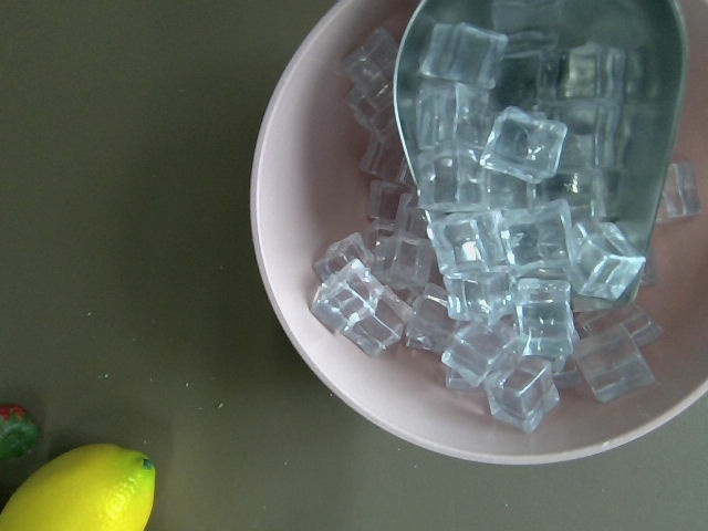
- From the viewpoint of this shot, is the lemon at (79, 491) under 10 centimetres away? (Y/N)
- N
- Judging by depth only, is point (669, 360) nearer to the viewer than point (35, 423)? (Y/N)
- Y
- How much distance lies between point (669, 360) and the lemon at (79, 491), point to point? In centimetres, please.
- 29.3 centimetres
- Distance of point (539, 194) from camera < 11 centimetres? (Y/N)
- N
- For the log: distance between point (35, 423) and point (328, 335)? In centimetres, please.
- 22.2 centimetres
